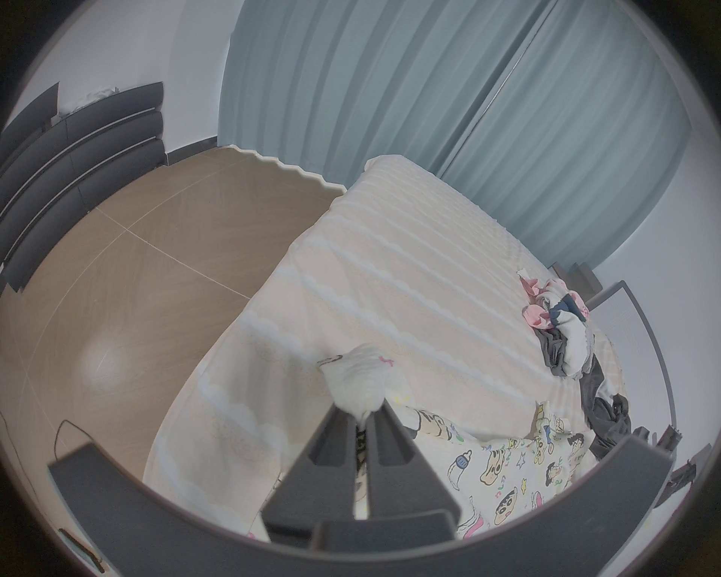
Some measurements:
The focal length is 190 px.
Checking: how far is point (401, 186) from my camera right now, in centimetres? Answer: 56.4 centimetres.
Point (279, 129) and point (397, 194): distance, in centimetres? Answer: 119.8 centimetres.
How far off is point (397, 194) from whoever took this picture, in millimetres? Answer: 504 millimetres.
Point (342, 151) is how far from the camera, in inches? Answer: 44.1 inches.
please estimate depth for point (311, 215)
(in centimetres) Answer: 101.5 centimetres.
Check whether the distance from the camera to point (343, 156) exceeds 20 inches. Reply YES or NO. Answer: YES.
